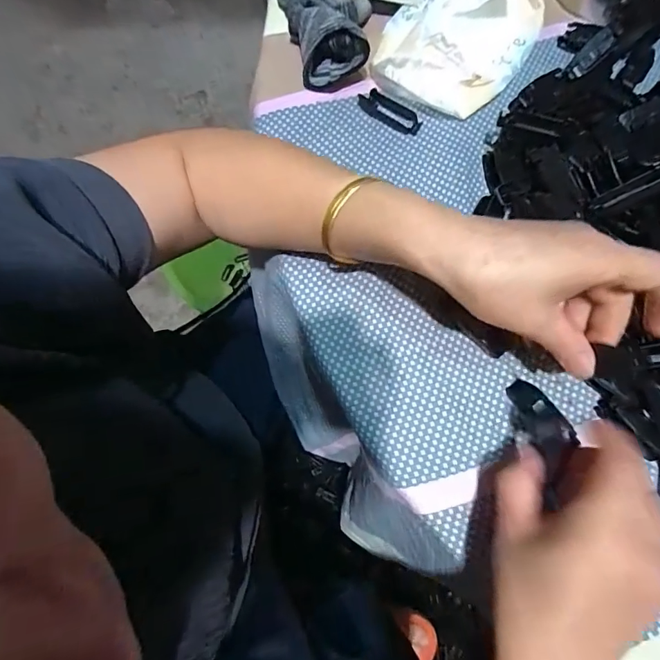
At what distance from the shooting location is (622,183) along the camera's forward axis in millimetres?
285

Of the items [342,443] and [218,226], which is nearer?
[218,226]

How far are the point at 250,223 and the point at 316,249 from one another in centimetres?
4.9

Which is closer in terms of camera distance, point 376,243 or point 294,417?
point 376,243

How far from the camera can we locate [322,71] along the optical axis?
367 mm

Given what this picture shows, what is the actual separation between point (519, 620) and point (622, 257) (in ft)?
0.574

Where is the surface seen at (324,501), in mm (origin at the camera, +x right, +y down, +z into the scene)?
(-11, 322, 809)

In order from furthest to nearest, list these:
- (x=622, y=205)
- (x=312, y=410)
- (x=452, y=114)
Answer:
(x=312, y=410)
(x=452, y=114)
(x=622, y=205)

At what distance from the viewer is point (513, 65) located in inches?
14.25

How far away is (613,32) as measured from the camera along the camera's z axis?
335mm

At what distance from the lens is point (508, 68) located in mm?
361

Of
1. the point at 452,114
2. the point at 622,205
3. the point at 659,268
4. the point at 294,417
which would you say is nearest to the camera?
the point at 659,268

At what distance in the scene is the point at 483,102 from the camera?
354mm

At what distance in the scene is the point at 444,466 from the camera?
28.5cm

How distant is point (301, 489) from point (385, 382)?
58.4 cm

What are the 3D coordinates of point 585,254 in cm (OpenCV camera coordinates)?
(12.3, -3.6, 20.6)

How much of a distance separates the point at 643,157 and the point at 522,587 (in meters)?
0.277

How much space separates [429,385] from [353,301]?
81mm

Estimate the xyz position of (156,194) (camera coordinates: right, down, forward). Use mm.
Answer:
(-120, -94, 298)

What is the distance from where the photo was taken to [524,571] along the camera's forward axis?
0.204 meters

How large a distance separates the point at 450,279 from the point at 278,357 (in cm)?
29.3

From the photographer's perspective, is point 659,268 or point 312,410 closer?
point 659,268

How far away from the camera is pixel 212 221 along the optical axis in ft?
1.003
